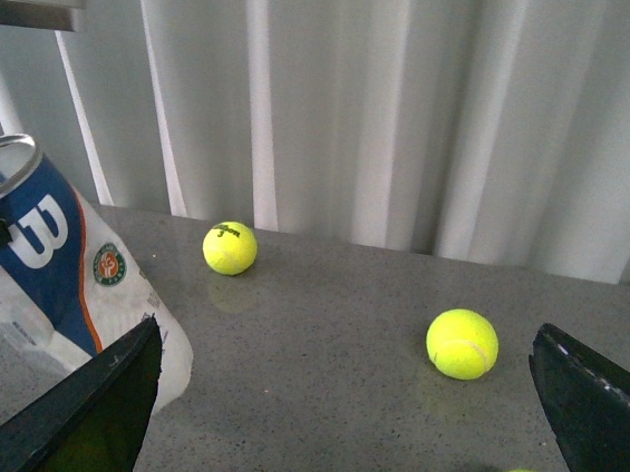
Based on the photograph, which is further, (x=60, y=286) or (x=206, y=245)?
(x=206, y=245)

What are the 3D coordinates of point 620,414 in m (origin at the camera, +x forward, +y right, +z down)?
(0.077, 0.052, 0.031)

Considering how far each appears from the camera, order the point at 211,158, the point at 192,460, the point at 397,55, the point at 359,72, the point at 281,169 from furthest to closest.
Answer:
the point at 211,158, the point at 281,169, the point at 359,72, the point at 397,55, the point at 192,460

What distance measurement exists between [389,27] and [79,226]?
16.53 inches

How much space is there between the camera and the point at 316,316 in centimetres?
52.8

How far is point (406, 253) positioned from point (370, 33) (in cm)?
30.3

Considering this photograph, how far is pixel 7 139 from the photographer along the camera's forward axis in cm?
21.7

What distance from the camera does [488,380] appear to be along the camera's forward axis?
45.2 cm

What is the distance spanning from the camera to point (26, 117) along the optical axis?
68.4 centimetres

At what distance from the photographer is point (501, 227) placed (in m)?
0.612

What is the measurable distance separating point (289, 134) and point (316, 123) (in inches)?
1.59

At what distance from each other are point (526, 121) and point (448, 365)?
0.996ft

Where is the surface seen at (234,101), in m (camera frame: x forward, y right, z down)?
(0.625, -0.114, -0.191)

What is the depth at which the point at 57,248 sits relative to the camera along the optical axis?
0.219 m

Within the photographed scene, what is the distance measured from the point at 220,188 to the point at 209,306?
0.788ft

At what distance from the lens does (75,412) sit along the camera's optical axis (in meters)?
0.068

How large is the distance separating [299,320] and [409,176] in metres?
0.246

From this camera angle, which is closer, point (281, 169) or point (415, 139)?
point (415, 139)

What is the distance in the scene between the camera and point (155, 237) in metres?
0.667

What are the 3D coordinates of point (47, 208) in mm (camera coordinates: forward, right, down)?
(212, -131, -13)

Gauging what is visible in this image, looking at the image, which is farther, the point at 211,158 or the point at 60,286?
the point at 211,158

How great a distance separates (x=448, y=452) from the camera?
0.384 m

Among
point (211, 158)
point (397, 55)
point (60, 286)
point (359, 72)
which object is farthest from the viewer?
point (211, 158)
